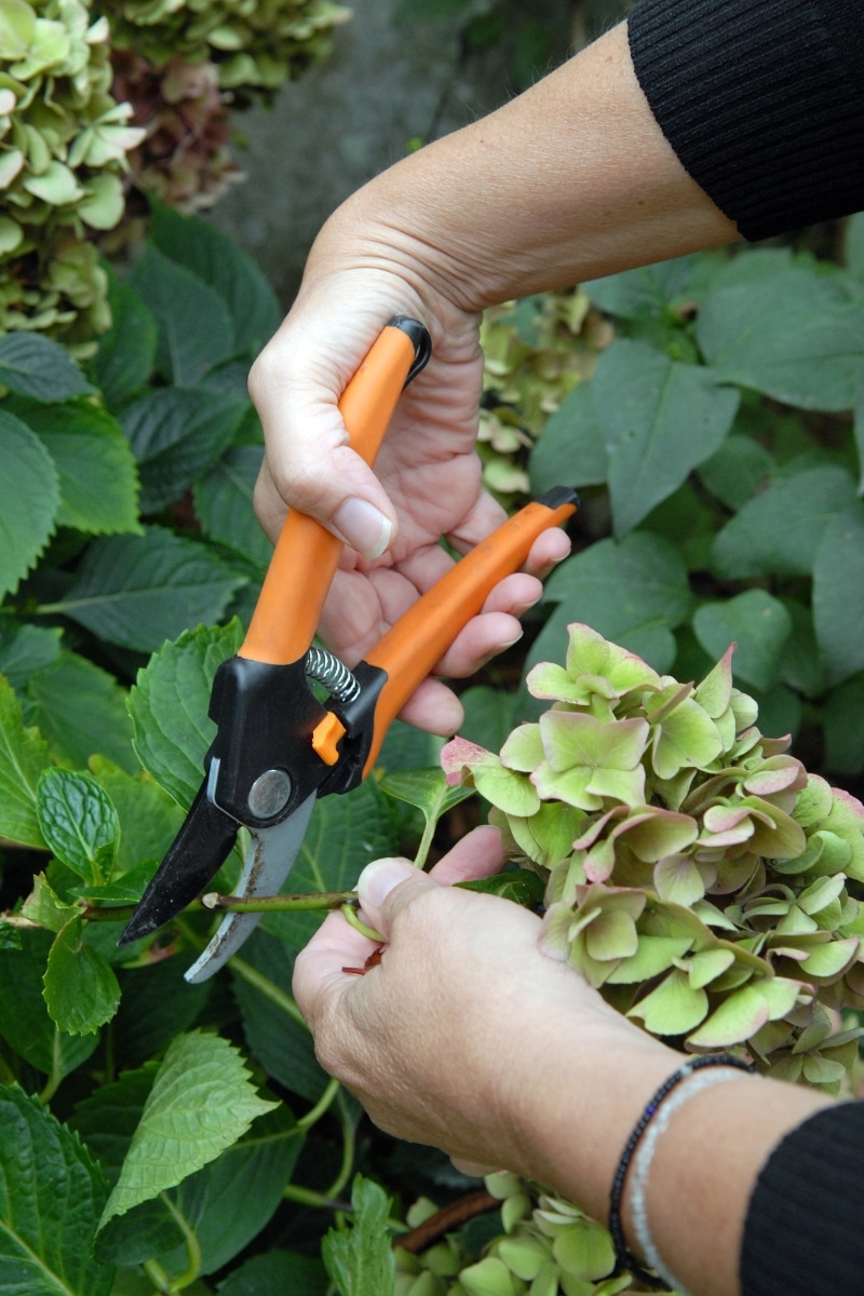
1. Estimate depth: the pruning shears seen at 285,663.
Options: 90.2 cm | 47.7 cm | 170.7 cm
47.7 cm
2. By how much does the camera's distance to the green leaf seen at 147,589 exceed its distance to the surface at 607,106?
Options: 14.2 cm | 8.0 cm | 44.7 cm | 25.2 cm
14.2 cm
3. Which lies at the greater depth: the beaded bracelet seen at 629,1155 or the orange handle seen at 306,534?
Options: the beaded bracelet | the orange handle
the orange handle
4. Give me the range from the camera to the surface at 817,100.
Options: 141.2 cm | 86.0 cm | 52.4 cm | 231.8 cm
52.4 cm
5. How far off is the surface at 541,161 from whoever took this picture?
Options: 119.4 cm | 54.9 cm | 260.0 cm | 566.0 cm
54.9 cm
6. Tell me how far into the scene the surface at 732,19 sits, measured from the camera.
Options: 22.1 cm | 53.2 cm | 34.3 cm | 14.3 cm
53.2 cm
7. Please estimate how far the green leaf seen at 147,589 lies from the beaded bracelet seen at 629,1155.
Options: 23.0 cm | 37.3 cm
37.3 cm
8. Distance, the surface at 541,161 to the pruning shears seen at 285,663?
Options: 11.0 cm | 19.9 cm | 35.9 cm | 6.1 cm
19.9 cm
